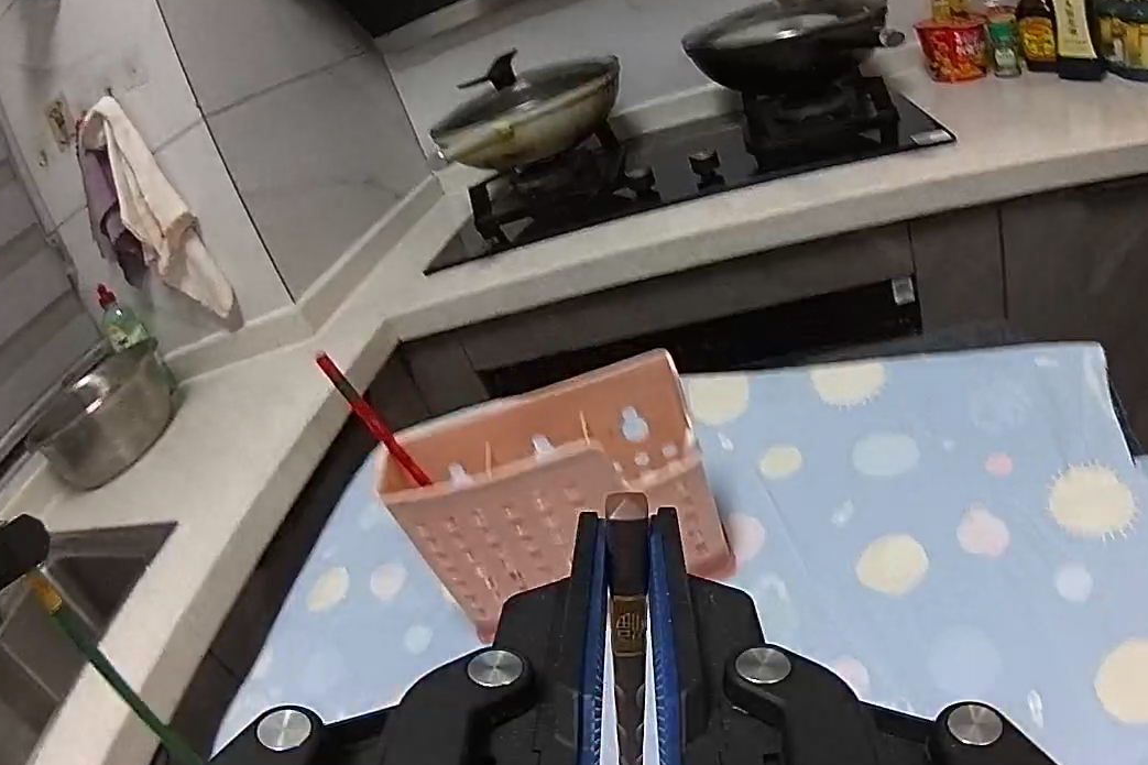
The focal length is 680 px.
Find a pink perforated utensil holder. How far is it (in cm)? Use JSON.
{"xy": [517, 469], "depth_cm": 35.8}
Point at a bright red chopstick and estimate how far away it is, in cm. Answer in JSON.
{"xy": [364, 414], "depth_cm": 40.7}
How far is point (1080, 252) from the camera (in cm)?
73.1
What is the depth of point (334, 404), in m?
0.74
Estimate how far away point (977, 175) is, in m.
0.69
